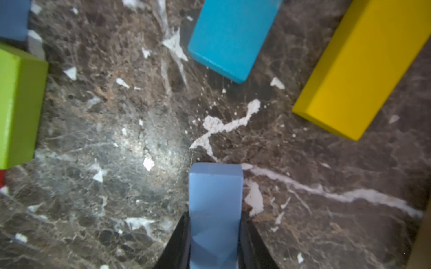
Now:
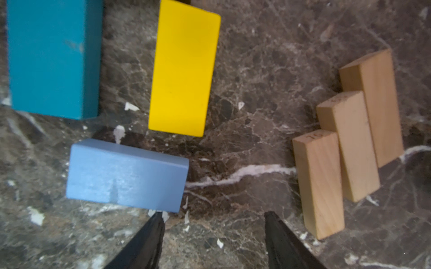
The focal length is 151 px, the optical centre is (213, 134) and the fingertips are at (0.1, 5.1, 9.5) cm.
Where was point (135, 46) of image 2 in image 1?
[308, 18]
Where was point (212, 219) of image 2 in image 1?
[304, 230]
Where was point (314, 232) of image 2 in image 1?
out of view
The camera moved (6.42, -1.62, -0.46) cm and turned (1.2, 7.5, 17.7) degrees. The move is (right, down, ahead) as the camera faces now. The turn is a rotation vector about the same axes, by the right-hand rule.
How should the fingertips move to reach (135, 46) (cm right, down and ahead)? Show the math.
Same point in image 1: (308, 18)
Lens distortion: small
Corrected for the turn = (308, 18) rotated by (-1.2, -7.5, -17.7) degrees = (246, 10)
Disparity in x = 246 - 135 = 111 px
Pixels from centre = 246 - 213 = 33 px
Depth = (focal length * move right - pixels from centre * move ahead) / disparity = (151 * 6.42 - 33 * (-0.46)) / 111 = (969.42 - (-15.18)) / 111 = 984.6 / 111 = 8.9 cm
Right of the camera ~ -4.6 cm
Down from the camera ~ -4.9 cm
From the fingertips = (right, down, depth) - fingertips = (-4.6, -4.9, 8.9) - (0.1, 5.1, 9.5) = (-4.7, -10.0, -0.6) cm
Between the fingers? no
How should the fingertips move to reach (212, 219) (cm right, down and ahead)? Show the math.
Same point in image 1: (304, 230)
Lens distortion: small
Corrected for the turn = (304, 230) rotated by (-1.2, -7.5, -17.7) degrees = (303, 200)
Disparity in x = 303 - 212 = 91 px
Pixels from centre = 303 - 213 = 90 px
Depth = (focal length * move right - pixels from centre * move ahead) / disparity = (151 * 6.42 - 90 * (-0.46)) / 91 = (969.42 - (-41.4)) / 91 = 1010.82 / 91 = 11.1 cm
Right of the camera ~ -0.1 cm
Down from the camera ~ 5.8 cm
From the fingertips = (right, down, depth) - fingertips = (-0.1, 5.8, 11.1) - (0.1, 5.1, 9.5) = (-0.2, 0.7, 1.6) cm
Between the fingers? maybe
